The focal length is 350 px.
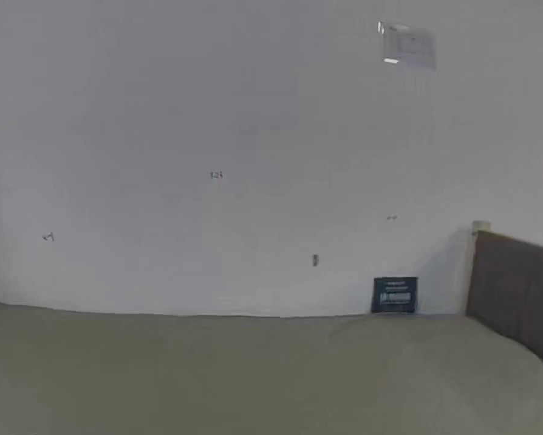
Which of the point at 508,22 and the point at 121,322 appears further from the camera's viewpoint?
the point at 508,22

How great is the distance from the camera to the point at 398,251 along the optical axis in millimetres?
1180

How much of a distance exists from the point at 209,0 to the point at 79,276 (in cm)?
108.3

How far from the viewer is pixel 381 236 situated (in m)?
1.172

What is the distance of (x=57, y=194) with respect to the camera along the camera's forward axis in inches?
42.81

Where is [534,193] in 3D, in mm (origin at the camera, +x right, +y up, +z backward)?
(1105, 146, -1195)

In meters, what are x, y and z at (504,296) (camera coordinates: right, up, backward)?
(0.724, -0.216, -0.894)

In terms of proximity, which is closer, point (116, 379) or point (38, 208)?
point (116, 379)

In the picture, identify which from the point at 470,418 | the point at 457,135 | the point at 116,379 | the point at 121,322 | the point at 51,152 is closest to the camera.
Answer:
the point at 470,418

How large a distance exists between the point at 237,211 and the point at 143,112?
1.525 ft

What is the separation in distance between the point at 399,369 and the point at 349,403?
0.653 ft

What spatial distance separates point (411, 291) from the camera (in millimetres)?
1193

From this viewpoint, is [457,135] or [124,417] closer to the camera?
[124,417]

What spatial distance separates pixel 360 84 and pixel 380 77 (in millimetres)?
83

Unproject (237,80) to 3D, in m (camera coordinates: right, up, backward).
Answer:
(-0.110, 0.458, -1.100)

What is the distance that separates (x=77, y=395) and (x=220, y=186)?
2.488ft

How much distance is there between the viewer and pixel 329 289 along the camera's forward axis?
46.24 inches

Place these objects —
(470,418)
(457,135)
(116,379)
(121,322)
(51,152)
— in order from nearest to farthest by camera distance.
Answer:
(470,418) < (116,379) < (121,322) < (51,152) < (457,135)

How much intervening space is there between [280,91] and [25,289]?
46.94 inches

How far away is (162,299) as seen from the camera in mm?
1136

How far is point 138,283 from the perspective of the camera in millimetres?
1127

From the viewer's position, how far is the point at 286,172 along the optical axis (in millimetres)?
1136

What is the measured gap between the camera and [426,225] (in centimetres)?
117.8
